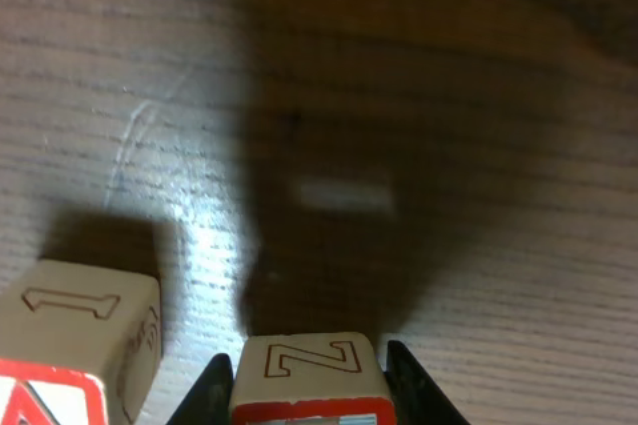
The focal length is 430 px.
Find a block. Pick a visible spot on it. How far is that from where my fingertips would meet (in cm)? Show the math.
Where the fingertips would meet: at (295, 387), depth ≈ 9.5 cm
Block: at (311, 401), depth ≈ 8.0 cm
Forward = object depth - fingertip depth = 8.0 - 9.5 = -1.5 cm
Right of the fingertips ≈ 0.3 cm
Down from the fingertips ≈ -0.3 cm
Total distance = √(forward² + right² + down²) = √((-1.5)² + 0.3² + (-0.3)²) = 1.6 cm
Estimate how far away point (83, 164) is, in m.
0.09
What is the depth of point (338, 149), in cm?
8.2
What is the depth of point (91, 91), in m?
0.08
